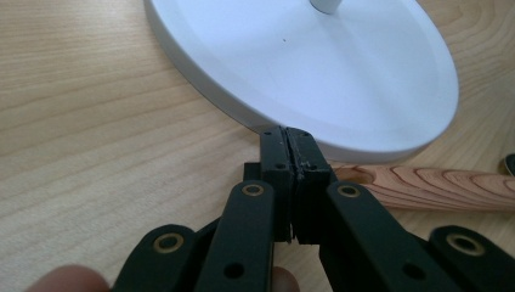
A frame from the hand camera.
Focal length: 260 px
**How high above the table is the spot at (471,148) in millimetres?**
0

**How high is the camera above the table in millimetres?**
94

